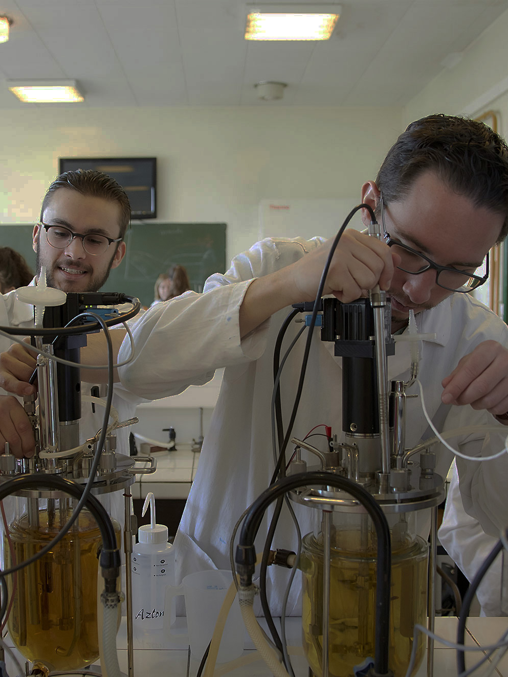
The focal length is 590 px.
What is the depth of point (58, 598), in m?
0.67
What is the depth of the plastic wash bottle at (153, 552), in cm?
109.5
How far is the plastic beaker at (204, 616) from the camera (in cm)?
78.9
